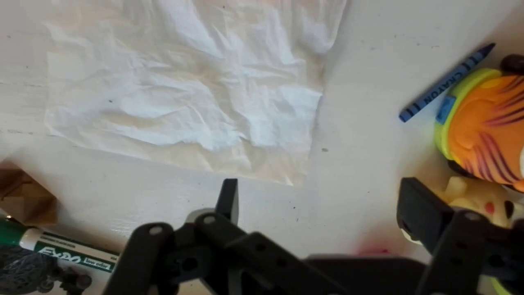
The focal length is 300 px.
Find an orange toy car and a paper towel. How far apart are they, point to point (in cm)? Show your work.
Orange toy car: pixel (487, 126), depth ~ 21.5 cm
Paper towel: pixel (196, 94), depth ~ 23.1 cm
Difference across the image ~ 21.3 cm
Depth difference = 23.1 - 21.5 = 1.6 cm
Straight-line distance = sqrt(difference across the image**2 + depth difference**2) = sqrt(21.3**2 + 1.6**2) = 21.4 cm
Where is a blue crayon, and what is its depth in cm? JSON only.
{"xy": [443, 85], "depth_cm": 23.9}
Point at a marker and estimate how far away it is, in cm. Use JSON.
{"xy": [75, 250], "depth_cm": 26.4}
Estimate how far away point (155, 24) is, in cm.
20.8
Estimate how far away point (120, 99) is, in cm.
23.0
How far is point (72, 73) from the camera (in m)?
0.22
